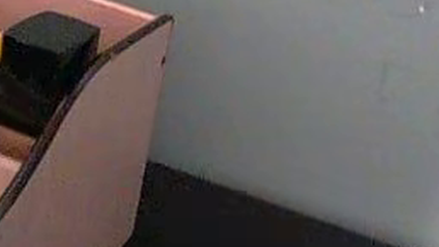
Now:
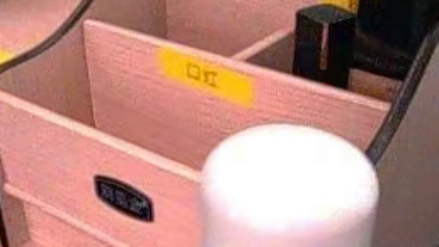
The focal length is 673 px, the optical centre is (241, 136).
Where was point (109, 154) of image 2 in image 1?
out of view
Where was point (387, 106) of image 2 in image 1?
[15, 173]
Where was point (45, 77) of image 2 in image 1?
out of view
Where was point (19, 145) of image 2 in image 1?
out of view
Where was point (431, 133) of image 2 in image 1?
[70, 187]
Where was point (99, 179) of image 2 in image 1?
out of view
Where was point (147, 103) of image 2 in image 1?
out of view
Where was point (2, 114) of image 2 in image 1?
out of view
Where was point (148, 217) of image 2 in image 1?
out of view
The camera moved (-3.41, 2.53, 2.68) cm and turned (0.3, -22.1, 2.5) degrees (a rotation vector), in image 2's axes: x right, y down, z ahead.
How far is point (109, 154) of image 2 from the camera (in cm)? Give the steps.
Match in image 1: out of view, so can't triangulate
Estimated depth ≈ 25.1 cm
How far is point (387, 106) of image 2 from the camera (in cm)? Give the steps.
Match in image 1: (15, 173)
Lens distortion: small
With the camera's turn undone = (15, 173) rotated by (-0.3, 22.1, -2.5) degrees = (284, 178)
Disparity in x = 284 - 387 = -103 px
Pixels from centre = 284 - 241 = 43 px
Depth = (focal length · move right - pixels from centre · move ahead) / disparity = (673 · (-3.41) - 43 · 2.68) / (-103) = (-2294.93 - 115.24) / (-103) = -2410.17 / (-103) = 23.4 cm
